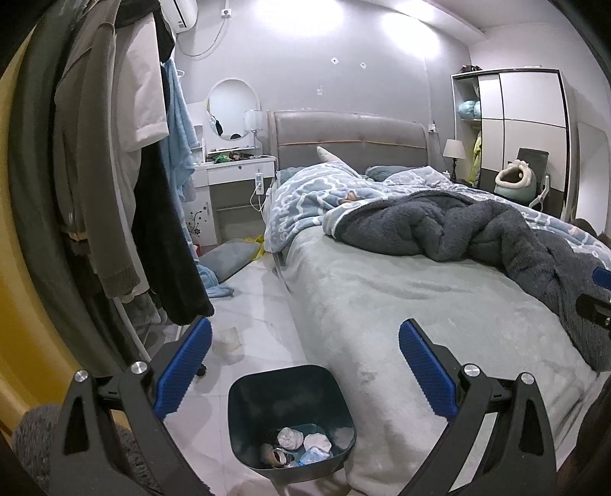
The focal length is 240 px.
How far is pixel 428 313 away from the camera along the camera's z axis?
350 millimetres

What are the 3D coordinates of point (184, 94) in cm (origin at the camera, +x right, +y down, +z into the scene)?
(-99.7, -128.5, 145.0)

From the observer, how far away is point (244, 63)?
58.39 inches

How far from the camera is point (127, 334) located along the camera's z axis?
22.53 inches

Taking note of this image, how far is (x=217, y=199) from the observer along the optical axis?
1.79 meters

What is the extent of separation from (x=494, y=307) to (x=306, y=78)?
6.872 ft

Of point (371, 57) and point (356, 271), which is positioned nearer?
point (356, 271)

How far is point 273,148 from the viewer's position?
1658mm

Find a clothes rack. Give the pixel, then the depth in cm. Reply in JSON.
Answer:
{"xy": [126, 214], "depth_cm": 41.9}

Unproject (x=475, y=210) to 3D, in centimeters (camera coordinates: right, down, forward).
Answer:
(43.9, -10.0, 48.3)

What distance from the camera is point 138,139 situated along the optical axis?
0.36 metres

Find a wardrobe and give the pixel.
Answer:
(527, 126)

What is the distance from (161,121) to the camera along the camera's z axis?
383mm

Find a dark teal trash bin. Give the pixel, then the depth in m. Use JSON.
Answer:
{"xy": [248, 393], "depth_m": 0.432}

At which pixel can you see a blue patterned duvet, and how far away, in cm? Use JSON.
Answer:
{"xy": [313, 195], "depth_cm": 88.6}

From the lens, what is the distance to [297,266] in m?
0.77

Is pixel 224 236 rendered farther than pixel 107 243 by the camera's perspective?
Yes

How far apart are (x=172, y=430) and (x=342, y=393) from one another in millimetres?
581

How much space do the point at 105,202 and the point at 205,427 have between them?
672 mm

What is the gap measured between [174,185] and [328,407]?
0.99 metres

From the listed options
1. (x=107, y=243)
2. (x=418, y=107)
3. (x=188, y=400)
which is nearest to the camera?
(x=107, y=243)
